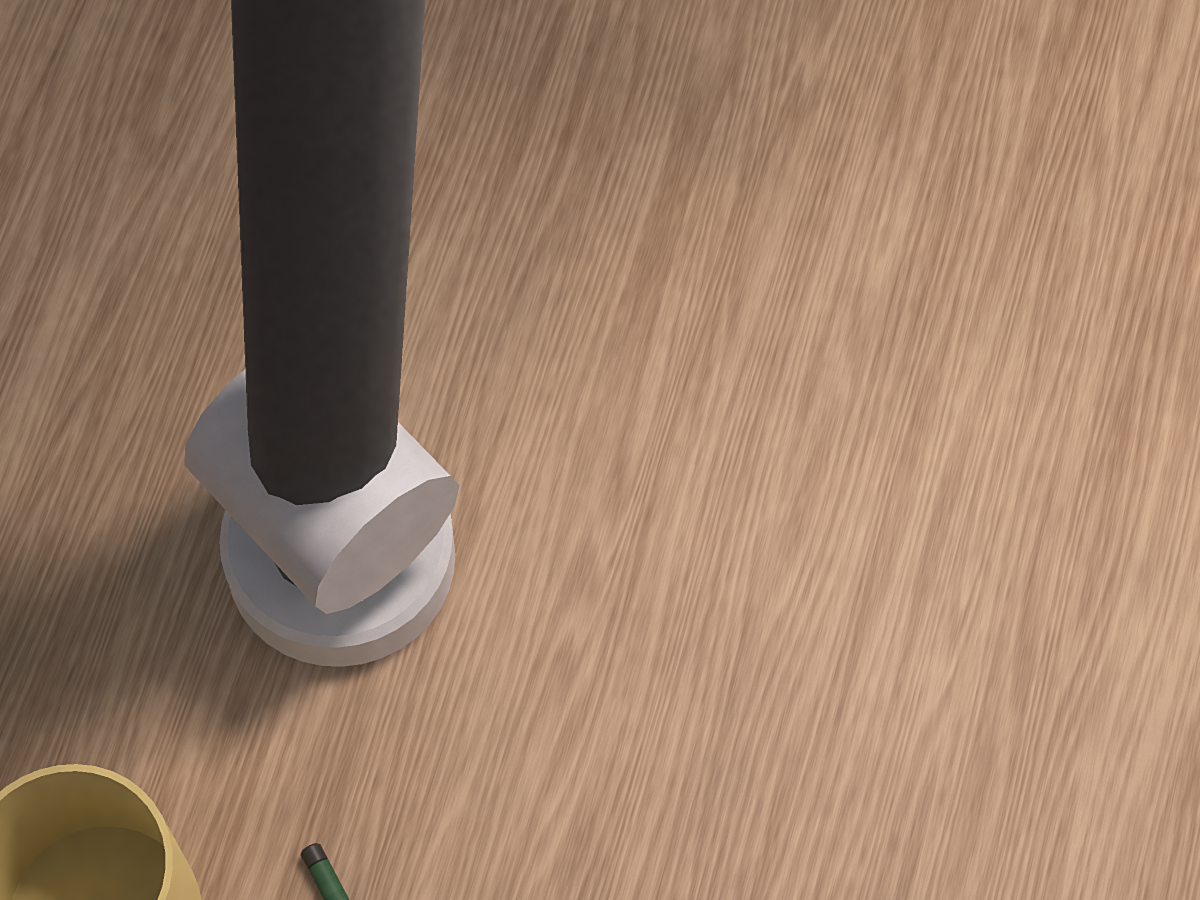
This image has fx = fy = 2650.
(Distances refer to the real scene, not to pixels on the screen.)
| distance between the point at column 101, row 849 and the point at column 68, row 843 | 15 millimetres |
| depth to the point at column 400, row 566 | 1164 millimetres |
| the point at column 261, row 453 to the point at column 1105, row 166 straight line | 481 millimetres |
